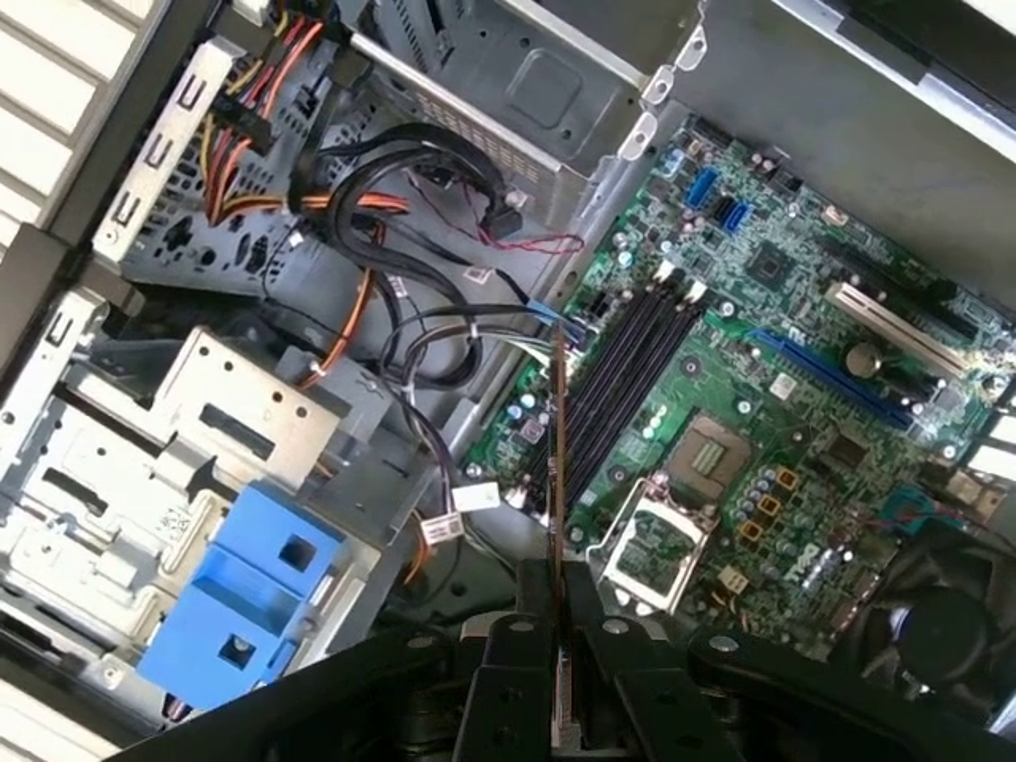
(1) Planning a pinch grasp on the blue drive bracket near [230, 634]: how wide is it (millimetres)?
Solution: around 44 mm
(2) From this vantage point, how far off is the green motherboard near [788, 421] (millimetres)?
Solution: around 362 mm
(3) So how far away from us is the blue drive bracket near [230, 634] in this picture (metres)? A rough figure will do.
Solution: around 0.22 m
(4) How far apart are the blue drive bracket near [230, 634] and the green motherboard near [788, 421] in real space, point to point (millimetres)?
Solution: around 304 mm
